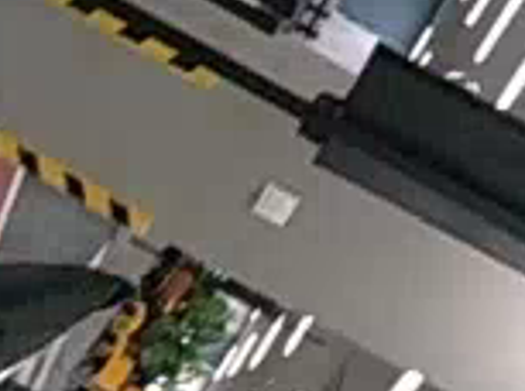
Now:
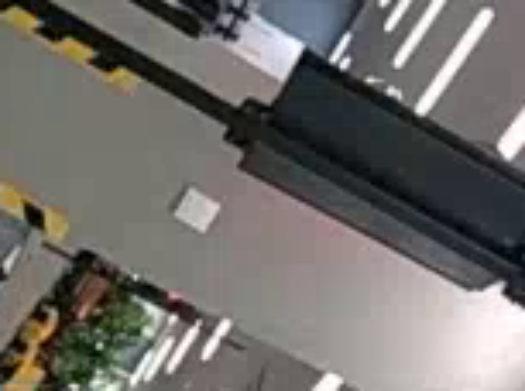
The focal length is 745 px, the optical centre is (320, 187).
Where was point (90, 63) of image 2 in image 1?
[171, 63]
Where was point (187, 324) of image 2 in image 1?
[269, 319]
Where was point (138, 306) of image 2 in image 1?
[222, 302]
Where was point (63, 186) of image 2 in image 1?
[147, 186]
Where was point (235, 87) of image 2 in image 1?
[309, 82]
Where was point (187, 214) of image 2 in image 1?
[265, 210]
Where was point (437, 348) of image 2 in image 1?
[518, 346]
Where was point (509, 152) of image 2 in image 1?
out of view
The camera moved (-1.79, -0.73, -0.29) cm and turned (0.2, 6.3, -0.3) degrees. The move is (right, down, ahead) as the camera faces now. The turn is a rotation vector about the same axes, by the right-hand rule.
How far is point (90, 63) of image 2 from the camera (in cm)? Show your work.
In image 1: (171, 63)
Lens distortion: small
With the camera's turn undone = (171, 63) rotated by (-0.2, -6.3, 0.3) degrees = (84, 61)
Disparity in x = 84 − 90 = -6 px, too small to triangulate
Estimated depth ≈ 231.8 cm
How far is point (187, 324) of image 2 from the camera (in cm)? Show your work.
In image 1: (269, 319)
Lens distortion: small
With the camera's turn undone = (269, 319) rotated by (-0.2, -6.3, 0.3) degrees = (185, 323)
Disparity in x = 185 − 187 = -2 px, too small to triangulate
Estimated depth ≈ 998.2 cm
